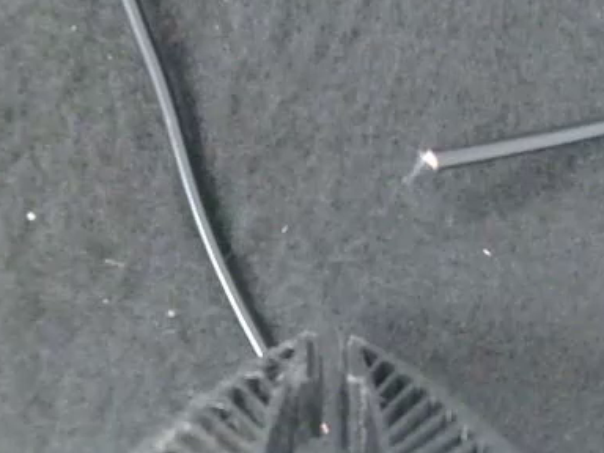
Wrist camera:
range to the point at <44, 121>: 145 mm
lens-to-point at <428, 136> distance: 135 mm
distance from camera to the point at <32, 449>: 138 mm
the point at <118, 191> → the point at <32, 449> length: 51 mm
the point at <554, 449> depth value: 124 mm
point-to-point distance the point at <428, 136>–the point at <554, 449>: 62 mm
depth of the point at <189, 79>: 142 mm
